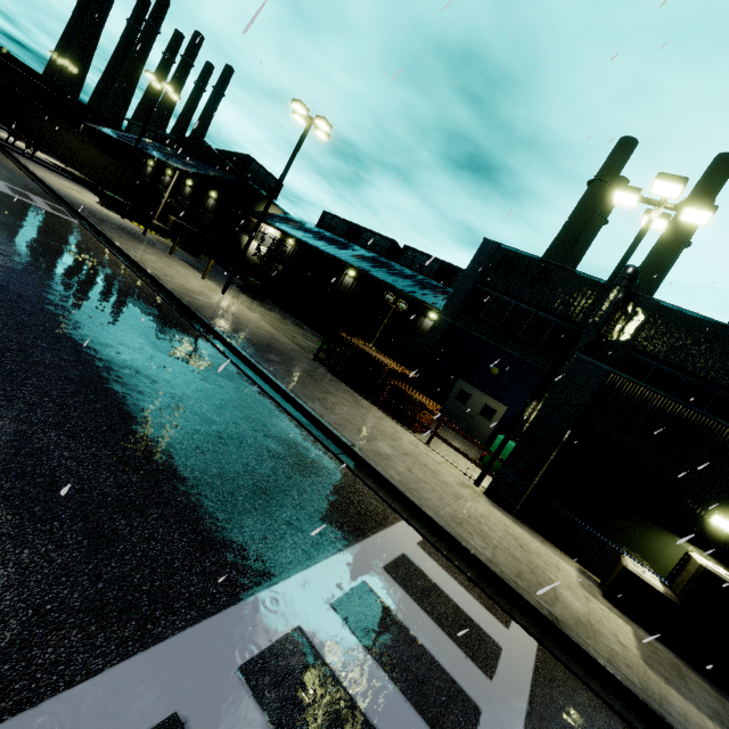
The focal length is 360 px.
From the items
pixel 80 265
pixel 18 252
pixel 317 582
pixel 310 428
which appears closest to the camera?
pixel 317 582

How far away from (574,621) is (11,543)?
839 cm

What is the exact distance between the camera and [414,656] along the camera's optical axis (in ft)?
14.1

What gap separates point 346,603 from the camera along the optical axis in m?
4.52

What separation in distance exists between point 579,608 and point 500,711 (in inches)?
164

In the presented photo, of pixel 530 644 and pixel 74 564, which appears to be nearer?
pixel 74 564

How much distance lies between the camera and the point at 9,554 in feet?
9.93

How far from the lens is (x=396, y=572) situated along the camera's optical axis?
5.64 metres

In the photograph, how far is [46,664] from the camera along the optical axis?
253 cm

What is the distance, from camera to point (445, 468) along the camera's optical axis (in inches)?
452

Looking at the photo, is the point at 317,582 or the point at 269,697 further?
the point at 317,582

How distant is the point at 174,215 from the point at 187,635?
44019 mm

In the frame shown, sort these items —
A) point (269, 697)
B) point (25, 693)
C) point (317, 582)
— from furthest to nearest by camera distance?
point (317, 582) → point (269, 697) → point (25, 693)

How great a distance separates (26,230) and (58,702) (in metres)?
14.5

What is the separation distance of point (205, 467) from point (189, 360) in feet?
14.4

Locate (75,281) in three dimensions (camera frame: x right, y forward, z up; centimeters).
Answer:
(-780, 984, 223)

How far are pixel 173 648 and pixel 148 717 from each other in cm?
49

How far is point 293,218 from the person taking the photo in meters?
38.5

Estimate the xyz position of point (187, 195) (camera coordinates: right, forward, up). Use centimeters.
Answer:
(-1918, 3947, 1832)

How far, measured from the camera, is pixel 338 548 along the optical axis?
542 cm

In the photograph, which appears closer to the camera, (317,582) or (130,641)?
(130,641)

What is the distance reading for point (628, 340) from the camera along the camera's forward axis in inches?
655

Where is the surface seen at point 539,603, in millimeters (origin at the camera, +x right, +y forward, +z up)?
(3148, 6562, -4296)
